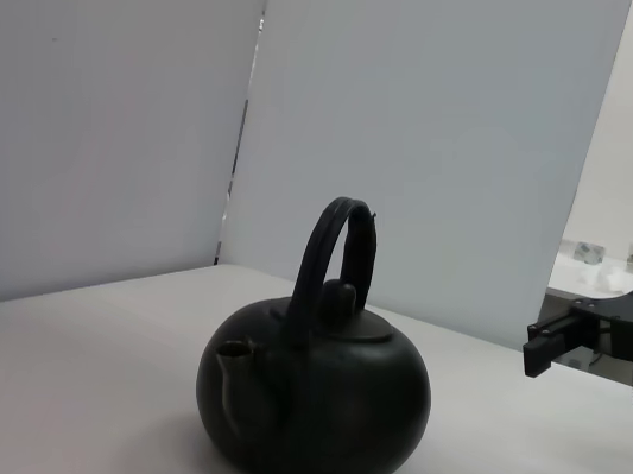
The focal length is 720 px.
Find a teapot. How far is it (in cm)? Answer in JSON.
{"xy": [314, 397], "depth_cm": 36.2}
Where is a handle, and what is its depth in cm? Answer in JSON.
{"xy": [343, 210], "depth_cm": 38.4}
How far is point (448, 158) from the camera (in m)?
0.816
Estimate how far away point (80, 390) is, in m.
0.459
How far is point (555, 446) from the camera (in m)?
0.545
